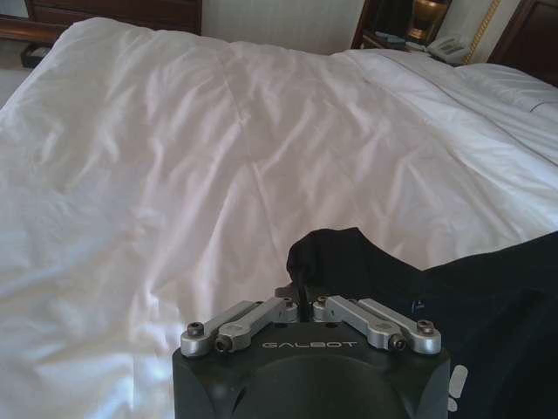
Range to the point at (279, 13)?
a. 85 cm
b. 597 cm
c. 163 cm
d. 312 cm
d
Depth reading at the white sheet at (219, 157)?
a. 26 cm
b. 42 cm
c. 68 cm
c
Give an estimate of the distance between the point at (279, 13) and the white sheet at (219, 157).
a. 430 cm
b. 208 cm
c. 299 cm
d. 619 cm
c
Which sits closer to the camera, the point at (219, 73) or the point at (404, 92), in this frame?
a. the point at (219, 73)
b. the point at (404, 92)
a
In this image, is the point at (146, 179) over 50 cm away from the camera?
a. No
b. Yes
b
